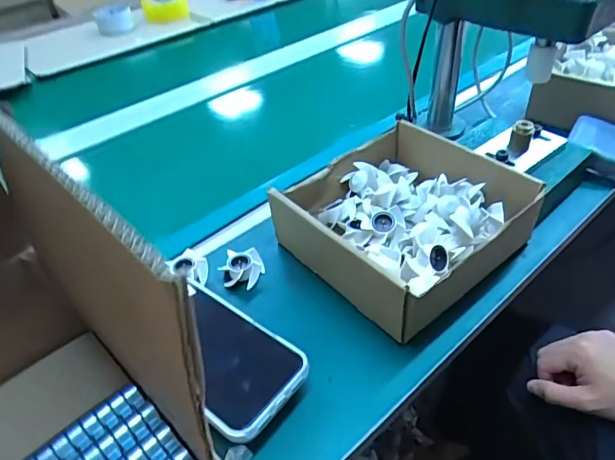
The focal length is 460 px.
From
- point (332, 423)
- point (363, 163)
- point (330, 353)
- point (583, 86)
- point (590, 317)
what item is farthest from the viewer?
point (590, 317)

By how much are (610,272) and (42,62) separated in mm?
1782

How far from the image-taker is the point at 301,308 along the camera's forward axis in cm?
44.3

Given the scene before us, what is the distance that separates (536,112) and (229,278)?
46.6 centimetres

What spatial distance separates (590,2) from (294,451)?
1.359 feet

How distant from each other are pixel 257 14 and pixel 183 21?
25.9 cm

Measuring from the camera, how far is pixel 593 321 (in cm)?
143.3

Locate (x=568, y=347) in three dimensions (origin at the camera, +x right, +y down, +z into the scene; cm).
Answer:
(27.8, 12.6, 48.6)

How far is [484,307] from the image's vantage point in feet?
1.37

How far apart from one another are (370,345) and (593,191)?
340 mm

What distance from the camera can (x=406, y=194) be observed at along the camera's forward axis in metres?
0.48

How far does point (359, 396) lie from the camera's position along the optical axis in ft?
1.20

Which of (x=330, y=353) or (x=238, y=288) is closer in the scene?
(x=330, y=353)

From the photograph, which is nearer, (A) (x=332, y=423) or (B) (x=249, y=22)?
(A) (x=332, y=423)

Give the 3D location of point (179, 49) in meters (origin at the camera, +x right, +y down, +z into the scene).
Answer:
(-0.371, -0.523, 1.321)

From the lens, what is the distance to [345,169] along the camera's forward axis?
1.712 feet

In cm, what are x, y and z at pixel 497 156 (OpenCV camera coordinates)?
(20.3, -7.8, 48.7)

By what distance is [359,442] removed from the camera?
334 mm

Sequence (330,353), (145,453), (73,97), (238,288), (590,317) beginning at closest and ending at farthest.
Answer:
(145,453)
(330,353)
(238,288)
(73,97)
(590,317)

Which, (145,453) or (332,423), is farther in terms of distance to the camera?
(332,423)

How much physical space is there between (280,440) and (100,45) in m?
1.27

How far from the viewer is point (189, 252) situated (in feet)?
1.57

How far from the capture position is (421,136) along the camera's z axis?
0.51 meters
